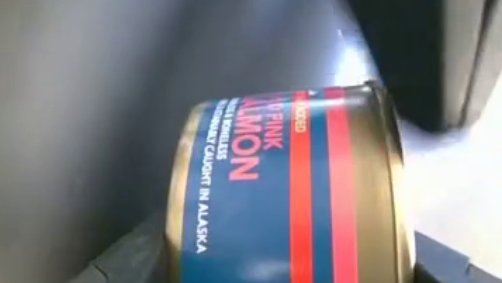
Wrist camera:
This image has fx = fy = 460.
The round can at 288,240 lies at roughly 7.9 centimeters from the camera.
